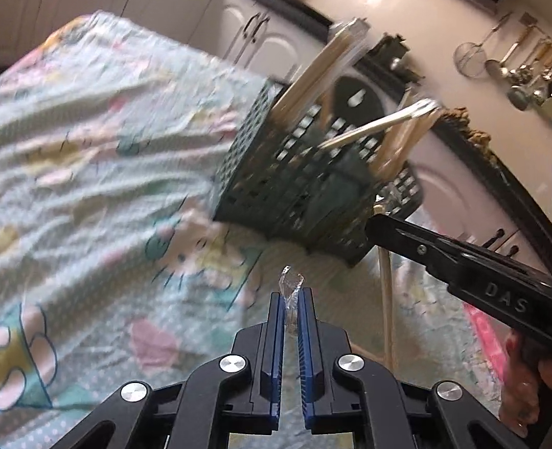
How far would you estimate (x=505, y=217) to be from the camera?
2.091ft

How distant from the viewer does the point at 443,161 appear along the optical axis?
736 millimetres

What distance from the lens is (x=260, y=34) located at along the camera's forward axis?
3.625 ft

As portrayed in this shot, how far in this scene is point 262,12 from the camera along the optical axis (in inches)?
42.46

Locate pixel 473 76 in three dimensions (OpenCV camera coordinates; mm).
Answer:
(836, -637, 1043)

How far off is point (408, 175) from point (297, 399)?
0.246 meters

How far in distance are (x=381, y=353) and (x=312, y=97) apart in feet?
0.771

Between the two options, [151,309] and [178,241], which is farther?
[178,241]

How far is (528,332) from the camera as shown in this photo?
93mm

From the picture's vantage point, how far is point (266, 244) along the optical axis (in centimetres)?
29.6

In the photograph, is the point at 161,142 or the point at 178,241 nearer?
the point at 178,241

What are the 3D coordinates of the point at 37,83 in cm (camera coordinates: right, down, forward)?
(-28.1, -16.6, 26.3)

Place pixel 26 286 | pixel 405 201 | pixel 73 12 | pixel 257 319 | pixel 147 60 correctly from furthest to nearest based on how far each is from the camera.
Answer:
pixel 73 12 > pixel 147 60 > pixel 405 201 > pixel 257 319 > pixel 26 286

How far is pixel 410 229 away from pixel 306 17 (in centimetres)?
105.8

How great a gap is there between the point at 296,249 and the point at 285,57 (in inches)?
38.24

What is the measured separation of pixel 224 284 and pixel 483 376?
1.265 ft

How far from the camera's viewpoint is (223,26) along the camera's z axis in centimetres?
124.1

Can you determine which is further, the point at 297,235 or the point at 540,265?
the point at 540,265

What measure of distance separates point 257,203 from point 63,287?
175 millimetres

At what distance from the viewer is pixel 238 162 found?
0.248 metres

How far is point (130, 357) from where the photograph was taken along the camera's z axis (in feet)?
0.526

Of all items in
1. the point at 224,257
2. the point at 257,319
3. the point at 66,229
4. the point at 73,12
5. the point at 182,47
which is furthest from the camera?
the point at 73,12

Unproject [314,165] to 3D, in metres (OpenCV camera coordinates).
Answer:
(0.031, -0.048, 0.254)
